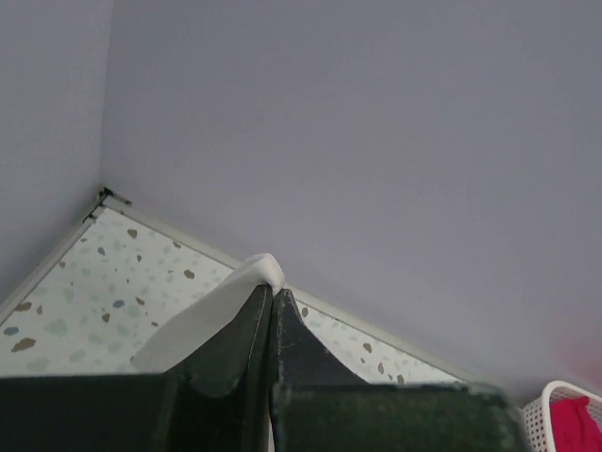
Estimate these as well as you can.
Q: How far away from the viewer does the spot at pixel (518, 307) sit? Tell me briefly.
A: 63.9 cm or so.
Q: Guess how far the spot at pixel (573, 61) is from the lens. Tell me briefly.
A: I'd estimate 40.3 cm.
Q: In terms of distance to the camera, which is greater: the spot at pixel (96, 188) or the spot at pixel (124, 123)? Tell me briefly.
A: The spot at pixel (96, 188), by depth.
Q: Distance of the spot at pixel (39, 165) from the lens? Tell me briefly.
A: It's 49.3 cm away.
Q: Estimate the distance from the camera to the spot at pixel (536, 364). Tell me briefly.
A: The depth is 72.1 cm.
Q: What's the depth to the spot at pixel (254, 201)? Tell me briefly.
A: It's roughly 62.8 cm from the lens.
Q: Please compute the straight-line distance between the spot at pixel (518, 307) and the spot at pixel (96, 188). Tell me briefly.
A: Somewhere around 72.6 cm.
